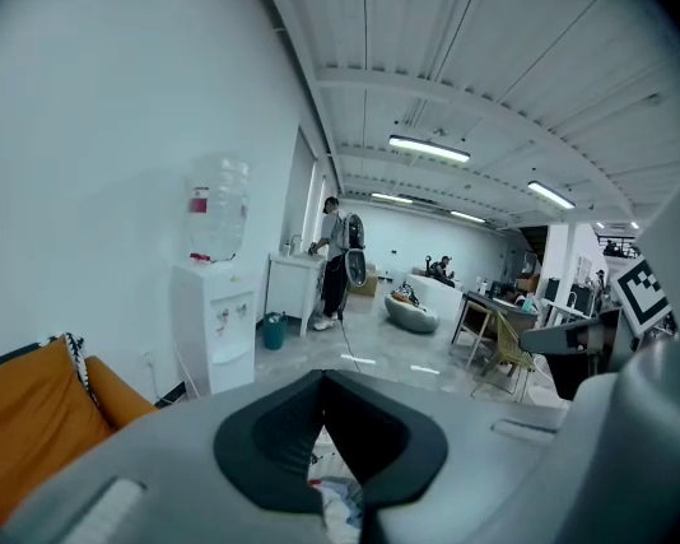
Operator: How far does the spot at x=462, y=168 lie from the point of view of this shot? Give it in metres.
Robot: about 3.252 m
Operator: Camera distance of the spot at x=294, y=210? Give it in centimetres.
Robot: about 268.8 cm
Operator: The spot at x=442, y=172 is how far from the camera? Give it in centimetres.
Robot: about 331.3 cm
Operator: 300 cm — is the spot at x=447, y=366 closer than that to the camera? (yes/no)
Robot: yes
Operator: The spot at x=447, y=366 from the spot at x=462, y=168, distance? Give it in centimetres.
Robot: about 358.2 cm
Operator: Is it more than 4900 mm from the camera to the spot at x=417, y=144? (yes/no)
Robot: no
